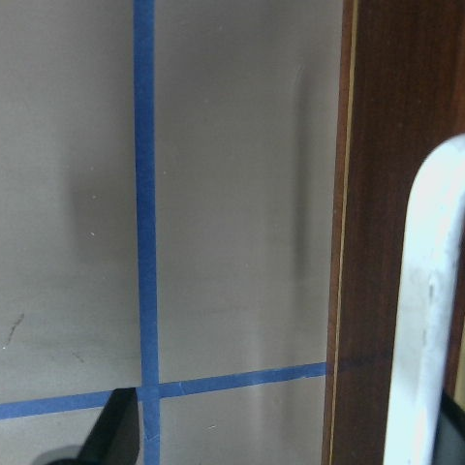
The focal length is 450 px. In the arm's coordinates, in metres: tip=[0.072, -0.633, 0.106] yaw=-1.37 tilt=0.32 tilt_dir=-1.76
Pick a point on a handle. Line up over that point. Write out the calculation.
Handle: at (427, 292)
Spot straight below the gripper: (202, 291)
Gap right in the picture: about 0.038 m
Gap up in the picture: about 0.044 m
Picture right, in the arm's axes = (cos(yaw), sin(yaw)) = (cos(-1.37), sin(-1.37)) = (0.199, -0.980)
Picture up, in the arm's axes = (-sin(yaw), cos(yaw)) = (0.980, 0.199)
Move = gap right * picture right + gap up * picture up = 0.038 * (0.199, -0.980) + 0.044 * (0.980, 0.199) = (0.051, -0.028) m
Target = tip + move = (0.072, -0.633) + (0.051, -0.028) = (0.123, -0.661) m
Distance to move = sqrt(0.051^2 + (-0.028)^2) = 0.058 m
Lined up to begin with (within 0.02 m)? 0.058 >= 0.02, so no
